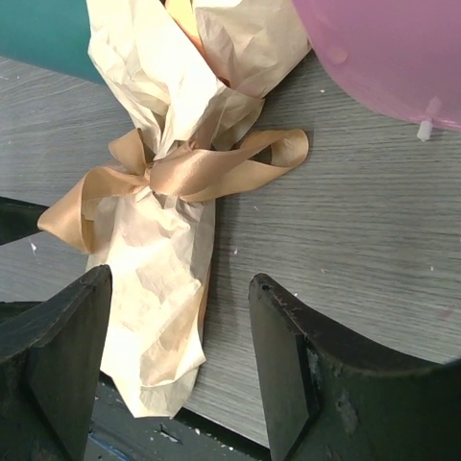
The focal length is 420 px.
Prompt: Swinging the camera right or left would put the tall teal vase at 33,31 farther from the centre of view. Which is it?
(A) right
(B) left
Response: A

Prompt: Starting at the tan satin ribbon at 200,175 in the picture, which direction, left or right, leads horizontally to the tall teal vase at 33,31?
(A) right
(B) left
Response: B

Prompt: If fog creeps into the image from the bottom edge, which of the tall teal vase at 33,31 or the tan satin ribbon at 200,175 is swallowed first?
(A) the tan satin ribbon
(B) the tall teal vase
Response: A

